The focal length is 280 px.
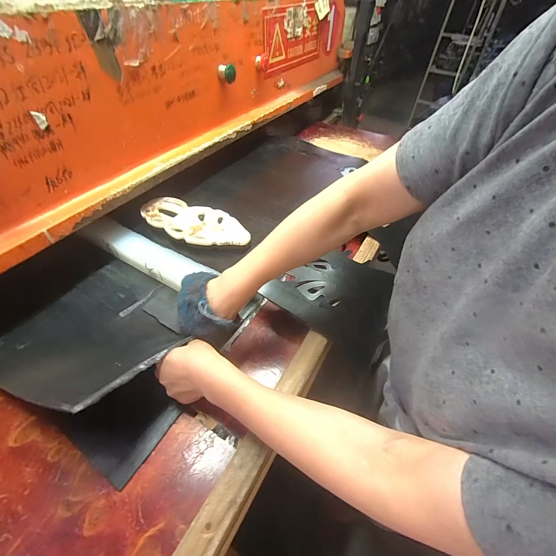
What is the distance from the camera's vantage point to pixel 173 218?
21.91 inches

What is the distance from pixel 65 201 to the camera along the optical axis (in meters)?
0.457

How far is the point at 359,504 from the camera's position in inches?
9.03

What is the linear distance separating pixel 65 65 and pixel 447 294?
1.854 feet

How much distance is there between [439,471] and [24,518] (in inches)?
16.16

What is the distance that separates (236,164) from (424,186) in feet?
1.984

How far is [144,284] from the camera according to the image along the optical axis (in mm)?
522

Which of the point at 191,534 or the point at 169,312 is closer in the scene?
the point at 191,534

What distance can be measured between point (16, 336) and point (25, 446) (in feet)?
0.594

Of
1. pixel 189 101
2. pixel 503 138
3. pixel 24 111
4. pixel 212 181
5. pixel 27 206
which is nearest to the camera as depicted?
pixel 503 138

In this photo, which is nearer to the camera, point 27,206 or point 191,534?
point 191,534

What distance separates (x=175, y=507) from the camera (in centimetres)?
31.4

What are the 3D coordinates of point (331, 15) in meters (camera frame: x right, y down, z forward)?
(0.176, -0.869, 0.942)

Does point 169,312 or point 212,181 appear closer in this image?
point 169,312

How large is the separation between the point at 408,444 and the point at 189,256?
0.428 metres

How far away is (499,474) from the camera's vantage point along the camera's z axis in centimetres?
17.3

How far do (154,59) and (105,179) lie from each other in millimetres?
227

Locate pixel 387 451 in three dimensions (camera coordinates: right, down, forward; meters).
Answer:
(0.094, 0.148, 0.243)

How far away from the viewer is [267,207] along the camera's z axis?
2.085ft

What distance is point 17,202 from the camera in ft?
1.328

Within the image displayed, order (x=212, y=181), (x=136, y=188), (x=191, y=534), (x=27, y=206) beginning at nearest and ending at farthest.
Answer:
(x=191, y=534)
(x=27, y=206)
(x=136, y=188)
(x=212, y=181)

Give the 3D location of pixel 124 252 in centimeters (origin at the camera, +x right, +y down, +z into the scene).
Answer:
(-29.3, -4.9, 54.4)

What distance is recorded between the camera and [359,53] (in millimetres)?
1122
